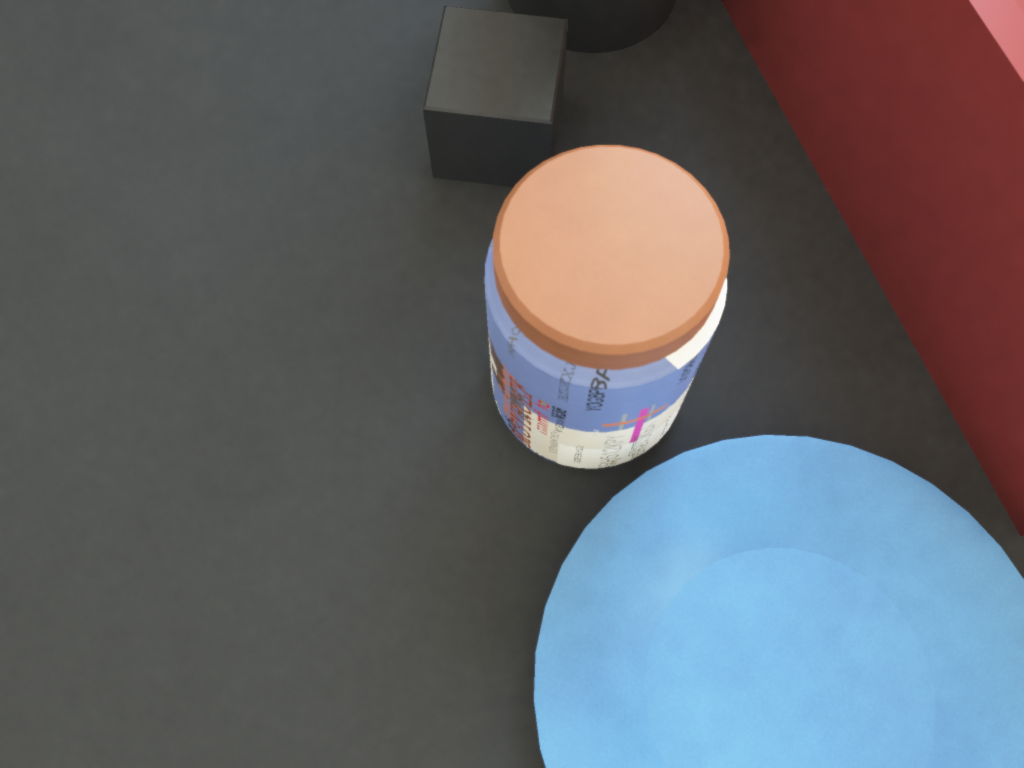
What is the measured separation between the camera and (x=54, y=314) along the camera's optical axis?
38.3 centimetres

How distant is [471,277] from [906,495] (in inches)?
6.94

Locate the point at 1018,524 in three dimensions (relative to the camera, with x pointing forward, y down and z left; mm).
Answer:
(348, 49, -177)

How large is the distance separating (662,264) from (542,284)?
0.03 metres

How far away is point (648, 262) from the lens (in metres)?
0.27

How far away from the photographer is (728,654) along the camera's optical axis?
0.33 metres

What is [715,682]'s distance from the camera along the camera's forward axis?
329 mm

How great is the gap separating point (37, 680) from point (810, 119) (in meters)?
0.35

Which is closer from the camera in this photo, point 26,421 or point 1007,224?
point 1007,224

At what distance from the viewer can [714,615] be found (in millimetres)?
337

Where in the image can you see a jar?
[601,301]

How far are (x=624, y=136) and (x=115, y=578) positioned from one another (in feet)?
0.85

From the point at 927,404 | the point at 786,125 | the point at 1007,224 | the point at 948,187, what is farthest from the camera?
the point at 786,125

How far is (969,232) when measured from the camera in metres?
0.32

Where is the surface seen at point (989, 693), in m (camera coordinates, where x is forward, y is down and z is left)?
(0.321, 0.100, -0.154)

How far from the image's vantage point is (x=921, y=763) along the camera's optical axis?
320 mm

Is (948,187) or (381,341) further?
(381,341)

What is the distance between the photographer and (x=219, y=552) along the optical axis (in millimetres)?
350
